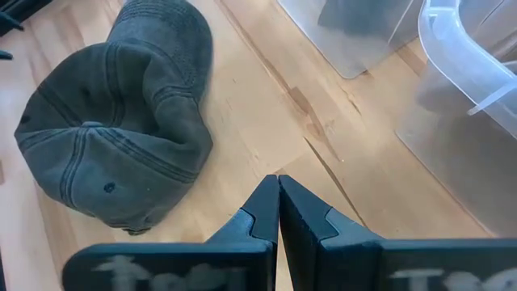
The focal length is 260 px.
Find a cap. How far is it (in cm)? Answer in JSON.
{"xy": [113, 153], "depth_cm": 22.1}
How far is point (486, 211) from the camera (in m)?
0.20
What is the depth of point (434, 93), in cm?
23.6
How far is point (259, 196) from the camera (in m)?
0.08
